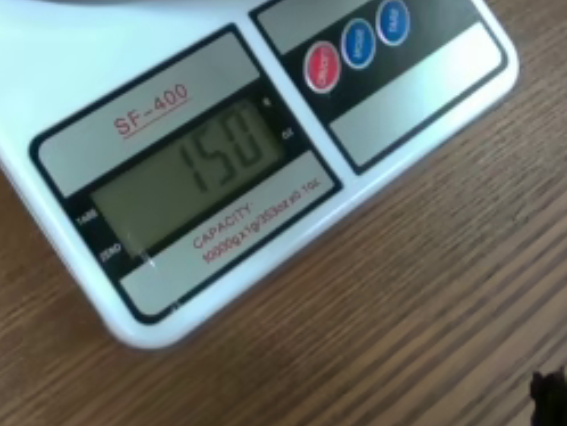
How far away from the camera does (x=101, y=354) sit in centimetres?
19.7

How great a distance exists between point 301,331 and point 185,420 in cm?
4.1

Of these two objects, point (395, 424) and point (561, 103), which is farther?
point (561, 103)

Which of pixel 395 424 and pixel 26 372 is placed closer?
pixel 26 372

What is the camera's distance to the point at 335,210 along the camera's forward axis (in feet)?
0.683

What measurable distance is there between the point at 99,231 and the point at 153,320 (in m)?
0.026

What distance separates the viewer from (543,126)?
0.256 meters

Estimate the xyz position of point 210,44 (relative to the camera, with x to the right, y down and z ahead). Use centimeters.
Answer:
(-2.0, -4.7, 20.1)

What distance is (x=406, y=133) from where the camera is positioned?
220mm

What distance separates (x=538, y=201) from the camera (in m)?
0.248

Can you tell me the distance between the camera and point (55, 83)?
0.185 meters

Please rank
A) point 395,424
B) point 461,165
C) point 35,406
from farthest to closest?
point 461,165 > point 395,424 > point 35,406

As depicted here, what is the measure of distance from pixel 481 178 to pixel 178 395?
4.62 inches

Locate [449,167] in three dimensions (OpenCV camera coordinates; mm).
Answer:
(52, -15, 242)

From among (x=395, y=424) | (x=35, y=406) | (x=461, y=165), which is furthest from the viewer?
(x=461, y=165)

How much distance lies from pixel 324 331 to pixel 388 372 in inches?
0.86

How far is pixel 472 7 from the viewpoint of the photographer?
0.234 m

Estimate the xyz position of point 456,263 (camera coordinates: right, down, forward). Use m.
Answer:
(0.052, 0.015, 0.234)

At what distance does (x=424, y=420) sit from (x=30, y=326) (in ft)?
0.371

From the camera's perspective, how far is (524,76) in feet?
0.851

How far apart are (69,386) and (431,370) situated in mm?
103

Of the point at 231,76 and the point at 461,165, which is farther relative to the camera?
the point at 461,165

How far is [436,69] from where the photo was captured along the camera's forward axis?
0.227m
